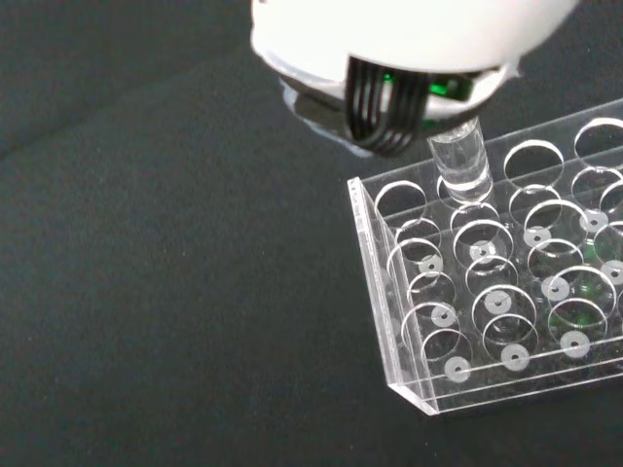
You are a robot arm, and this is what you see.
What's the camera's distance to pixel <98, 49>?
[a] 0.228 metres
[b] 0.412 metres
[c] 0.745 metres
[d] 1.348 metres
[b]
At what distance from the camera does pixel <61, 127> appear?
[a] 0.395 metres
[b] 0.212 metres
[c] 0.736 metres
[a]
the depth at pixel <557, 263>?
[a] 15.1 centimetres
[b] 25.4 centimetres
[b]
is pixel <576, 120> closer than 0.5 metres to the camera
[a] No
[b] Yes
[b]
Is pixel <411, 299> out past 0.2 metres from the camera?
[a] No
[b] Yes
[b]
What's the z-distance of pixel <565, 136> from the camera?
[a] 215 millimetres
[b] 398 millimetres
[a]
